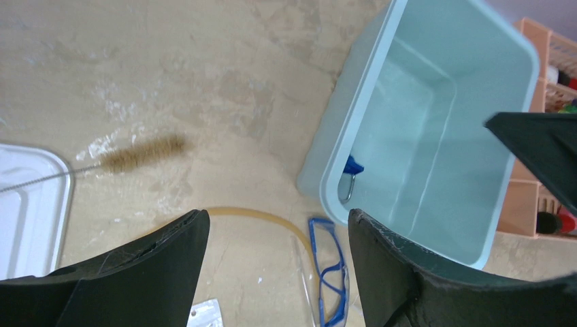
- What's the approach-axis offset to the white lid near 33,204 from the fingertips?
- In the gripper's forward direction, the gap from the tips to the white lid near 33,204 measures 8.4 centimeters.
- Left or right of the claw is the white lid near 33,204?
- The white lid near 33,204 is positioned to the gripper's left.
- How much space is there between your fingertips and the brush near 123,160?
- The brush near 123,160 lies roughly 25.7 centimeters from the fingertips.
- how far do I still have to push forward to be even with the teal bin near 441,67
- Measured along the approach axis, the fingertips are short of the teal bin near 441,67 by 31.5 centimeters.
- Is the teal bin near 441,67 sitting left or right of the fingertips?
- To center on the teal bin near 441,67, the arm must translate right.
